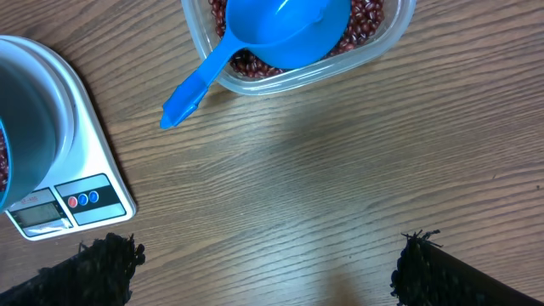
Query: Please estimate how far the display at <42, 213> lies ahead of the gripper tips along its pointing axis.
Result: 18.8cm
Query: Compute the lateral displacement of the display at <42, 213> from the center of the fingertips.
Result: 26.8cm to the left
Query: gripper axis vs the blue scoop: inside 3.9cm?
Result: no
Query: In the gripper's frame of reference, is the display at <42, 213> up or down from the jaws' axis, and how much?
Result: 12.8cm down
